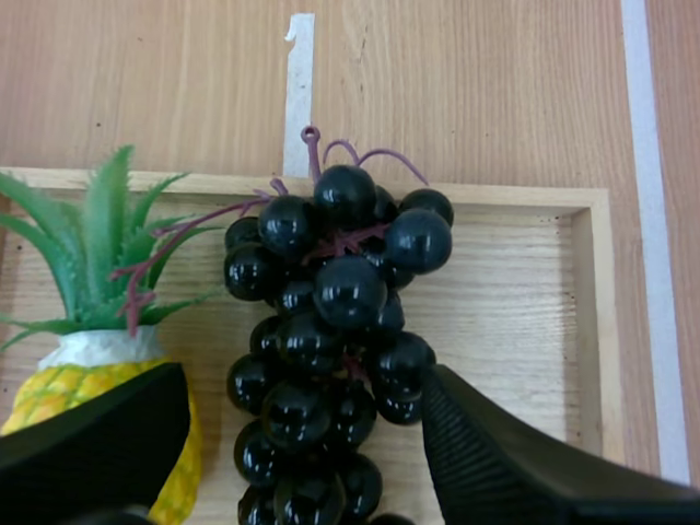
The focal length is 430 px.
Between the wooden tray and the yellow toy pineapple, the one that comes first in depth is the yellow toy pineapple.
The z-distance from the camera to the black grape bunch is 12.9 cm.
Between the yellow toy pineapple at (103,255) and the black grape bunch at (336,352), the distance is 8.1 cm.
